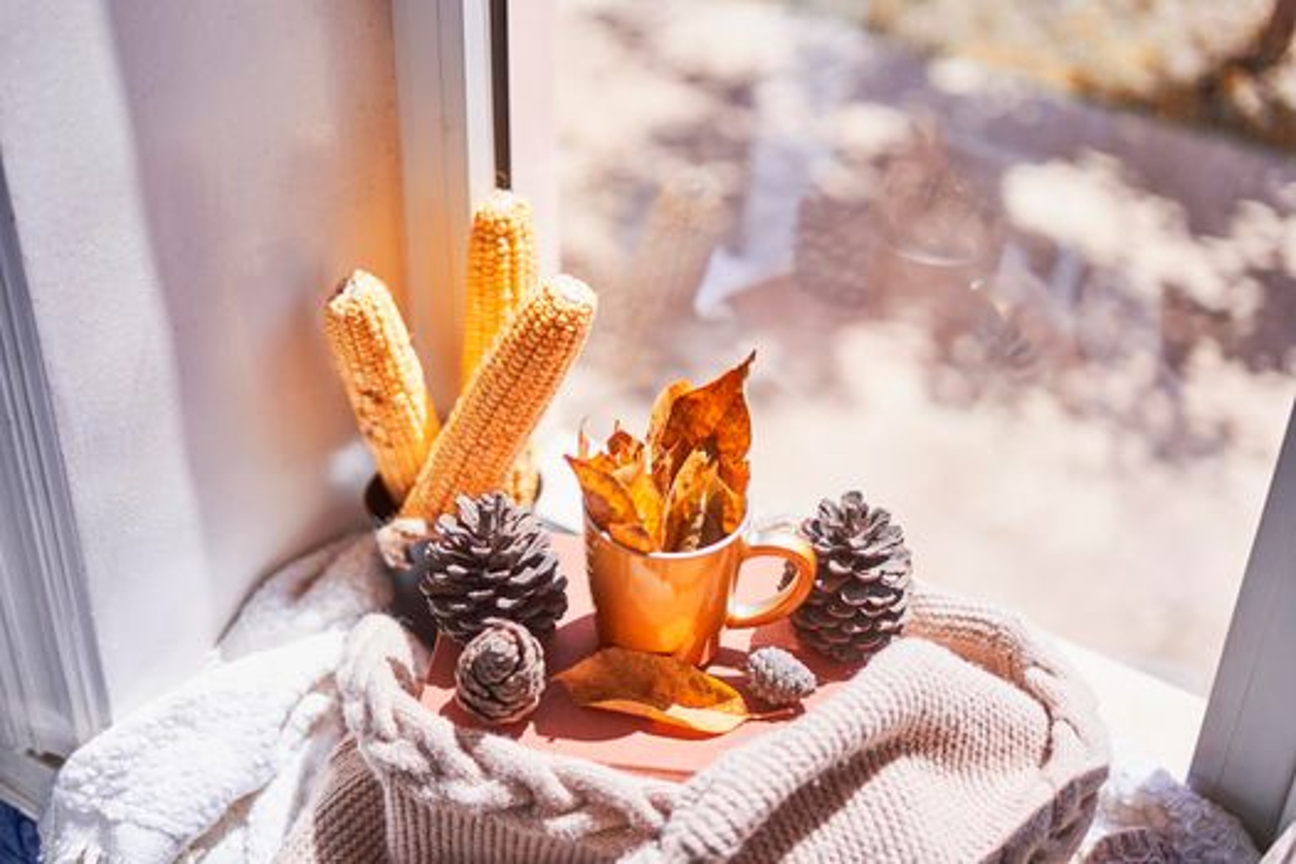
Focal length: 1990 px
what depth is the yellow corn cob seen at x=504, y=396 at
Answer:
Roughly 43.0 in.
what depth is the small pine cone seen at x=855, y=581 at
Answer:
Roughly 41.5 in.
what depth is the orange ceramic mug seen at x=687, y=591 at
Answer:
Roughly 40.3 in.
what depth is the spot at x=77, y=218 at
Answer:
Roughly 39.6 in.
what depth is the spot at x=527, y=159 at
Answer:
Roughly 49.3 in.
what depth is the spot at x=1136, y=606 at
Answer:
Roughly 61.9 in.
